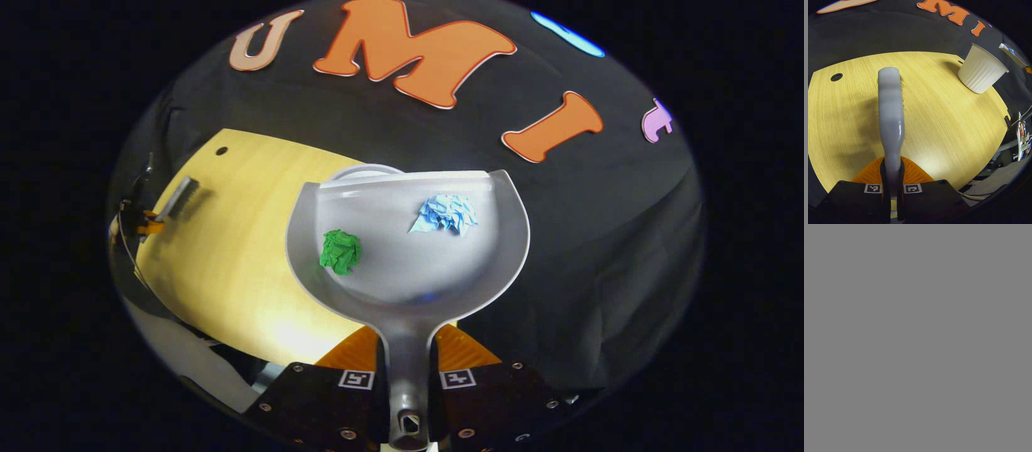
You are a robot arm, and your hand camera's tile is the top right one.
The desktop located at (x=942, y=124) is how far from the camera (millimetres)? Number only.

225

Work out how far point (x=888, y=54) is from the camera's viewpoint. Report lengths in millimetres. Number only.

311

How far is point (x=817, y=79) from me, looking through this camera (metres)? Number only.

0.168

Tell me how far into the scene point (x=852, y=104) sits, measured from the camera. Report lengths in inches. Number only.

7.1

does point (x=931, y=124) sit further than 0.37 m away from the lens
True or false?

false

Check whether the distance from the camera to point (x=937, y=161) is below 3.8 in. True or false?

false

